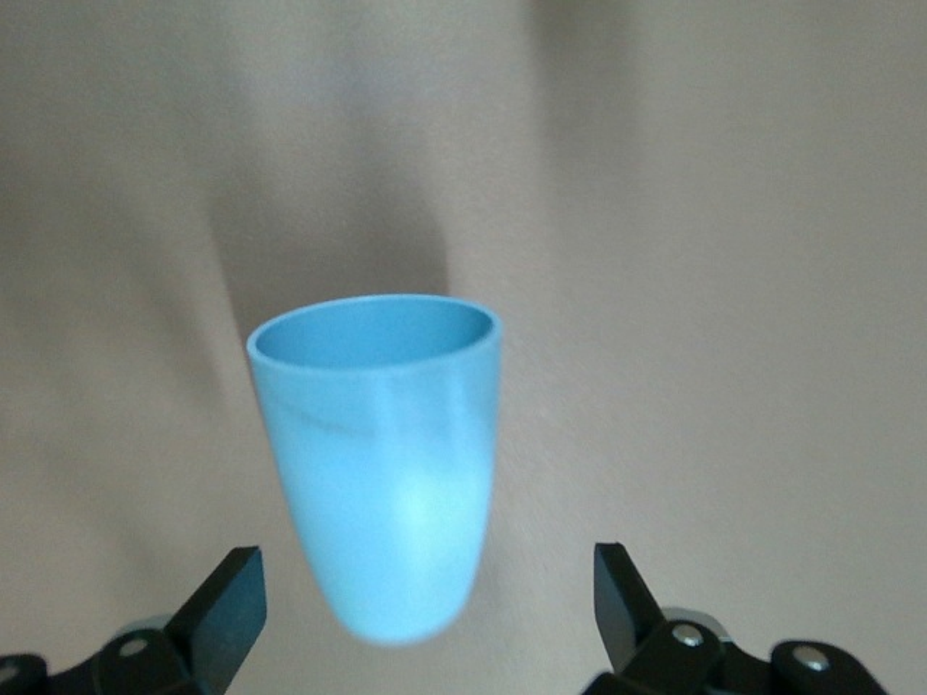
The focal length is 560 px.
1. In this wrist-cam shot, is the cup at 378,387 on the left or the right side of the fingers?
left
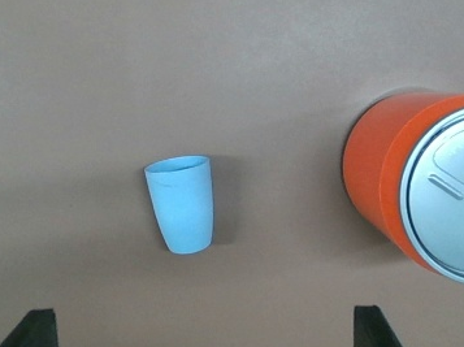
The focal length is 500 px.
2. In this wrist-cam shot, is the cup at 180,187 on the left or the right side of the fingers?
left
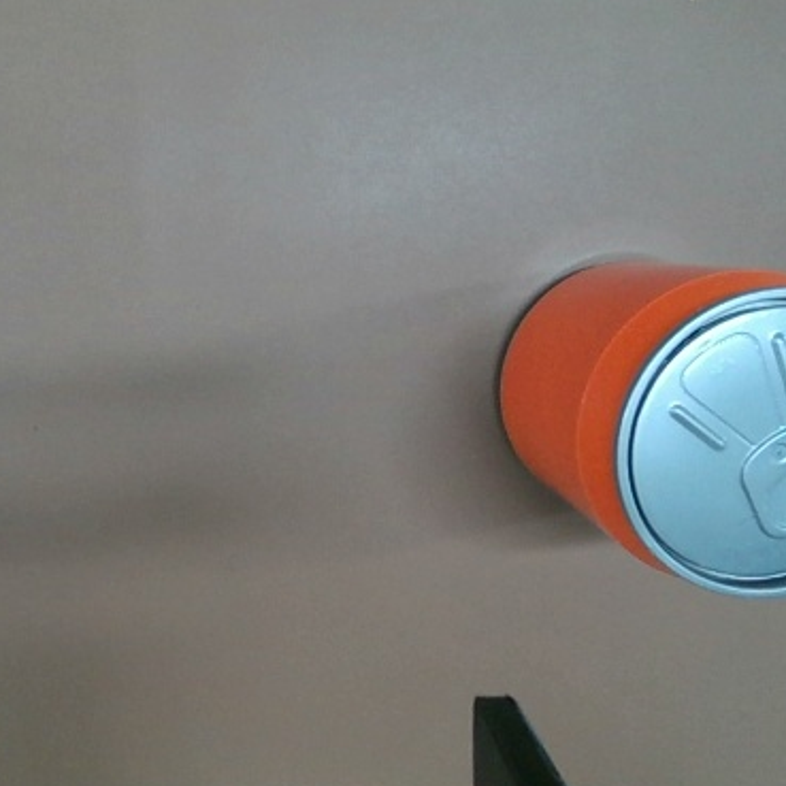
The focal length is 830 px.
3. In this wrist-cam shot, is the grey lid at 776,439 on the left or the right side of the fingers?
right
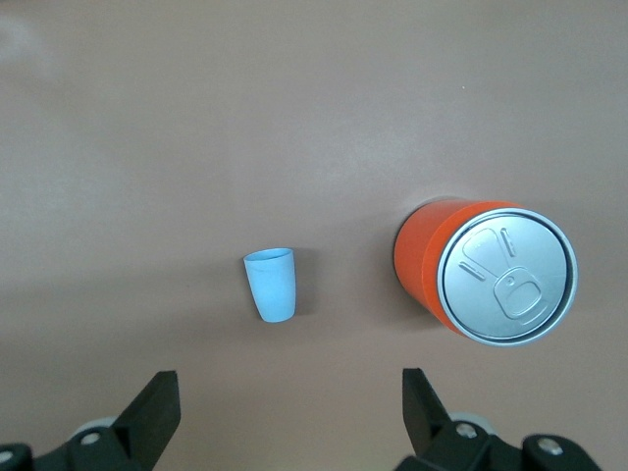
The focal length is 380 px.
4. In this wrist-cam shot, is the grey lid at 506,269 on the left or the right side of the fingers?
right
